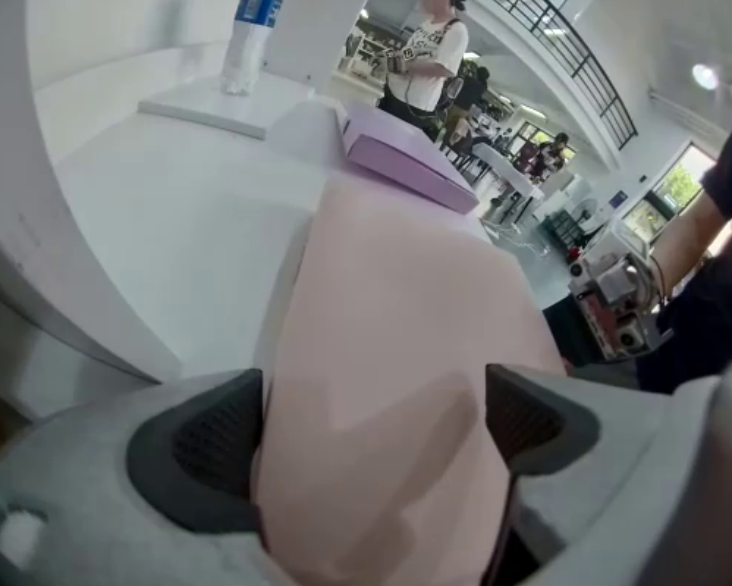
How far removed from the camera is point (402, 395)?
0.105 m

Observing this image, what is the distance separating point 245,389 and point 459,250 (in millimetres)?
167

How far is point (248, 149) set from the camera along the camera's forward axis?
20.9 cm

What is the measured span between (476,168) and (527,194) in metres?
1.302

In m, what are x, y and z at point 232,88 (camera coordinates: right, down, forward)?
(-0.222, -0.317, 0.237)

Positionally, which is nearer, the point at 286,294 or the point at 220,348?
the point at 220,348

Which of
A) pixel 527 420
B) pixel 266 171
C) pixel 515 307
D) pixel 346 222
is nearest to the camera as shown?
pixel 527 420

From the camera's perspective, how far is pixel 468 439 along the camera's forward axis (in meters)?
0.105

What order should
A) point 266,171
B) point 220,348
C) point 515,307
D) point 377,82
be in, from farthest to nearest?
point 377,82 → point 266,171 → point 515,307 → point 220,348

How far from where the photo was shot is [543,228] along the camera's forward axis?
3550mm

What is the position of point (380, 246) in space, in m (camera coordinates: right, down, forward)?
(0.009, -0.029, 0.135)

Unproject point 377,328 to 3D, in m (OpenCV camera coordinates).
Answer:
(0.006, 0.018, 0.115)

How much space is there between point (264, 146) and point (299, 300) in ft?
0.766

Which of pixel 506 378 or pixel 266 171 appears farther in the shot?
pixel 266 171

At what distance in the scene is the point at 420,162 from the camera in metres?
0.268

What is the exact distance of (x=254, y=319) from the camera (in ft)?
0.419

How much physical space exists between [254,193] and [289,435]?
0.628ft

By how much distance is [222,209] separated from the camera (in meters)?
0.156

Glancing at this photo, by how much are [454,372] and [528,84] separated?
5.354 metres

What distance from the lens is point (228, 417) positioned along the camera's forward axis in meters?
0.069

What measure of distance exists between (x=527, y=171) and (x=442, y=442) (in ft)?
11.621

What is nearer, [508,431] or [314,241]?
[508,431]

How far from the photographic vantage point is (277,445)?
82 mm
